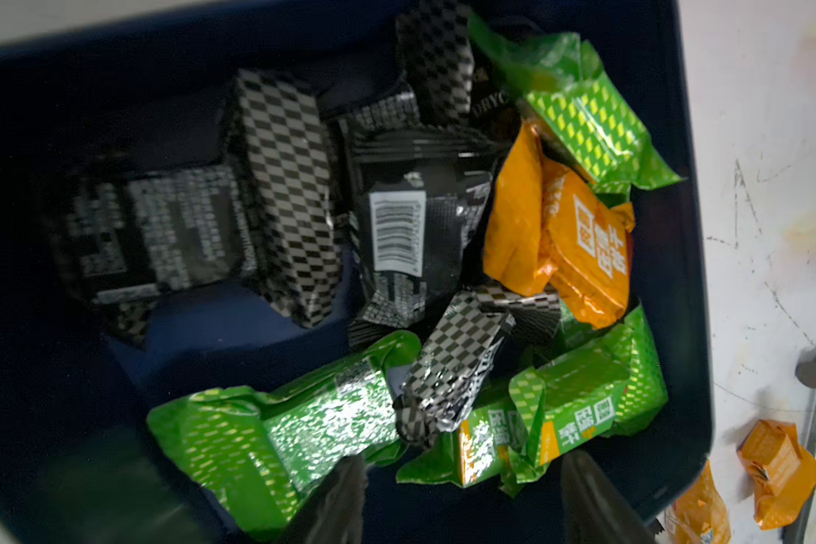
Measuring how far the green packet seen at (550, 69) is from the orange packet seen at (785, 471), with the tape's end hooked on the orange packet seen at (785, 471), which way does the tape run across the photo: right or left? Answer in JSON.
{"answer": "left"}
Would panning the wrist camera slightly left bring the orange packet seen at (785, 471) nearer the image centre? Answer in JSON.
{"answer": "no"}
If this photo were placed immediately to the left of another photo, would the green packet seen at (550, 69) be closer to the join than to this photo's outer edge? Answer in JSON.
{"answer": "yes"}
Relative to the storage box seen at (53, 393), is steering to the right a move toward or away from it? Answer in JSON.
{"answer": "away from"}
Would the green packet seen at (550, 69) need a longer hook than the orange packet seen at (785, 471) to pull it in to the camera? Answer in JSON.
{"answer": "no"}
